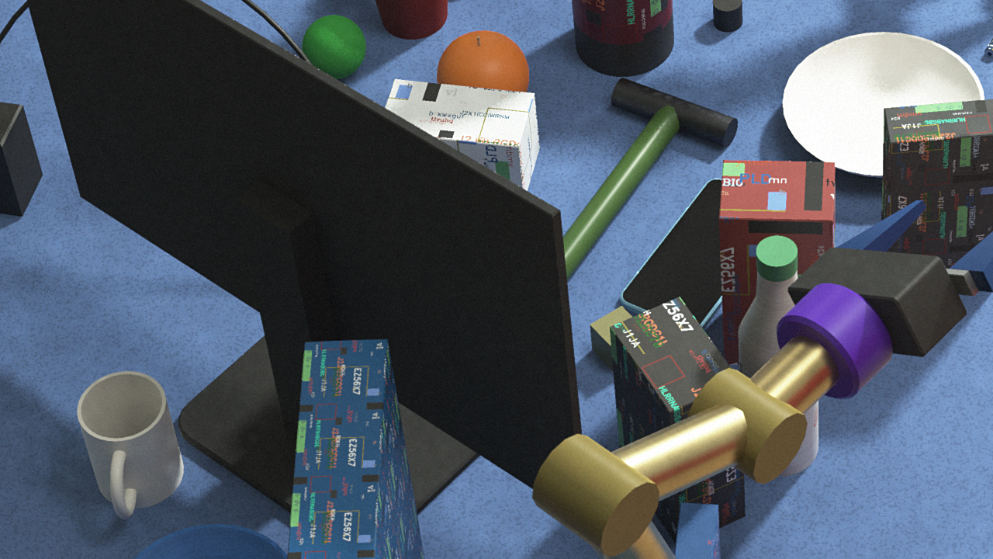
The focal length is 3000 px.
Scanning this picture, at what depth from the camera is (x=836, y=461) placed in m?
2.342

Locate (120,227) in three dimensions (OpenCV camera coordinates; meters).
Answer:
(-0.322, -0.045, 2.569)

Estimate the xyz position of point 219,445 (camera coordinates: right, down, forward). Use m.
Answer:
(-0.221, 0.132, 2.390)

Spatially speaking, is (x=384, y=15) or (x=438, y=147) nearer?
(x=438, y=147)

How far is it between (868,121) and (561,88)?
0.891 ft

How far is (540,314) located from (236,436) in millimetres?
438

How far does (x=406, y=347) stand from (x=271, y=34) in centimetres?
58.1

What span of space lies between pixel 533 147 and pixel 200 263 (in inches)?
13.40

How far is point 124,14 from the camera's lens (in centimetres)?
218.9

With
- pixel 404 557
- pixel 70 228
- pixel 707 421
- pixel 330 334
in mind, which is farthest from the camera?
pixel 70 228

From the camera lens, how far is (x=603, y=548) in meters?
1.818

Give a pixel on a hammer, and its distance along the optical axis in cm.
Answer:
(641, 157), 254.1 cm

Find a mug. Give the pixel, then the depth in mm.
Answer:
[130, 440], 2305 mm

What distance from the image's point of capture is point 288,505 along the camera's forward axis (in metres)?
2.346

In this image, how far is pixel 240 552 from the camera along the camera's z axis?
2.315 metres

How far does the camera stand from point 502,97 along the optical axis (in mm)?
2539

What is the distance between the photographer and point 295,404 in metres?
2.351

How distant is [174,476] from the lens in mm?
2367

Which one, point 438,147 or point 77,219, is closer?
point 438,147
